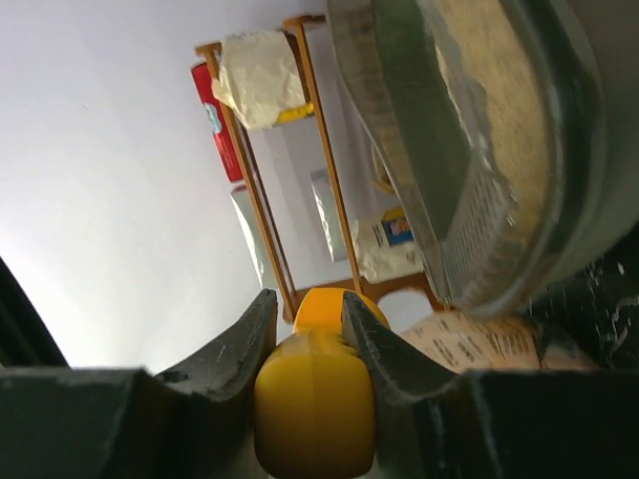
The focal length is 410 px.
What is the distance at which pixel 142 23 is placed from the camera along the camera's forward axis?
71.8cm

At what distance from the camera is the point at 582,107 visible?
0.465 ft

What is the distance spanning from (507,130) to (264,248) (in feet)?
1.95

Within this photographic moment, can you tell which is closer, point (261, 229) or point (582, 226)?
point (582, 226)

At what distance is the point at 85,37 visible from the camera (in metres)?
0.72

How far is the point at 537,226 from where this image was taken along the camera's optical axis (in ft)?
0.56

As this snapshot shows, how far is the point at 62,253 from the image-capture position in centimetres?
89.4

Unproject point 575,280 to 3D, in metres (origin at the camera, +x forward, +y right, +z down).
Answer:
(0.298, 0.187, 0.030)

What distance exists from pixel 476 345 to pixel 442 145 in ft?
0.68

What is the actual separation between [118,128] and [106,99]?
55 mm

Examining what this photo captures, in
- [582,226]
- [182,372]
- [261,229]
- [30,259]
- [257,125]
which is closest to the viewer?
[182,372]

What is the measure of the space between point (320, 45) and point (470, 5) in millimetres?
571

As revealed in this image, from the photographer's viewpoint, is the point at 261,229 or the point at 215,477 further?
the point at 261,229

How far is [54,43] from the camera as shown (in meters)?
0.72

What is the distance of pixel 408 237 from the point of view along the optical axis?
2.237ft

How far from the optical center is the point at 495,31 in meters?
0.16

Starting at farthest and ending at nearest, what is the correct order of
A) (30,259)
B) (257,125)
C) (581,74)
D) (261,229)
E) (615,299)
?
(30,259)
(261,229)
(257,125)
(615,299)
(581,74)

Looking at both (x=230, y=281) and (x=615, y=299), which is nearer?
(x=615, y=299)

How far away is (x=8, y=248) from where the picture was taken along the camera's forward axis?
0.88 metres

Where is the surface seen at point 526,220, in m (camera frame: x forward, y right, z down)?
(0.174, 0.088, -0.008)

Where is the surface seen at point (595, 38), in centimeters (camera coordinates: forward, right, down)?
(14.2, 9.6, -7.0)

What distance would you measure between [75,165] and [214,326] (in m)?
0.46

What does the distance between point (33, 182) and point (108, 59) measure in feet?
1.00
